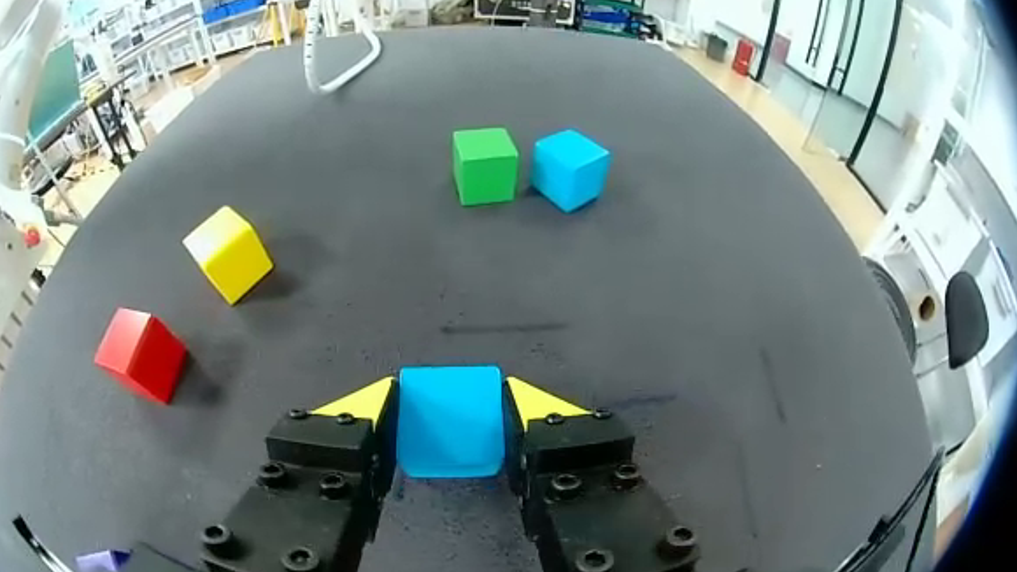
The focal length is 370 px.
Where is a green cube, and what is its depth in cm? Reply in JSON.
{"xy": [484, 155], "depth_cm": 18.2}
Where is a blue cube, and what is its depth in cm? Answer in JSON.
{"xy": [570, 164], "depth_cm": 17.8}
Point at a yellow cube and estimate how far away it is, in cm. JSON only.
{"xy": [225, 244], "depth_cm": 14.0}
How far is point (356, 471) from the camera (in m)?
0.064
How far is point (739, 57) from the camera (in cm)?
288.9
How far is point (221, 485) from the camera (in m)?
0.096
